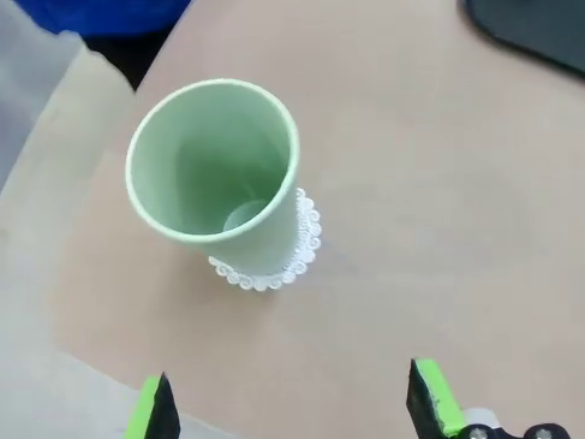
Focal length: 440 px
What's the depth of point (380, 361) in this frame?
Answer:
0.323 m
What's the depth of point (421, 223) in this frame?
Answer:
0.352 m
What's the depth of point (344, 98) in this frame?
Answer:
0.392 m
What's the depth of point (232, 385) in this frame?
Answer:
0.327 m
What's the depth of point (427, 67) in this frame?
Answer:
0.396 m
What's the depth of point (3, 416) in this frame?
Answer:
1.186 m
